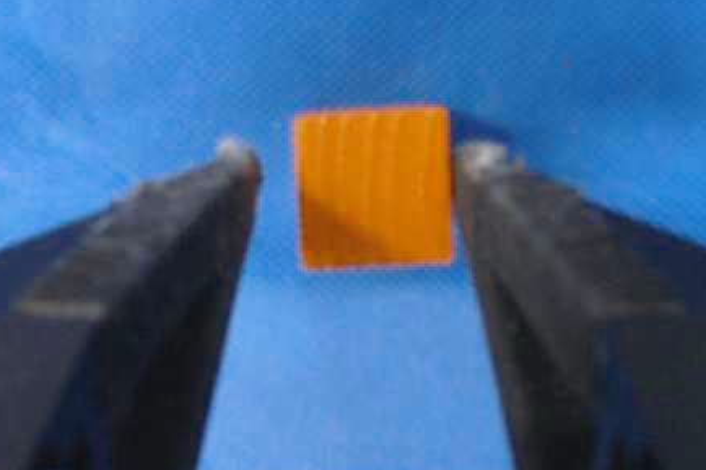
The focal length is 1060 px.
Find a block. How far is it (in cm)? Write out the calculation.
Location: (374, 168)
Opposite edges: (370, 110), (378, 266)
Span in the image = sqrt((378 - 370)^2 + (266 - 110)^2) = 156 px
True span: about 2.5 cm
Depth = focal length * true span / span in the image = 1060 * 2.5 / 156 = 17.0 cm
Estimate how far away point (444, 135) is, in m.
0.166
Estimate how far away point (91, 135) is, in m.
0.191
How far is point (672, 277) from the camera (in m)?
0.096
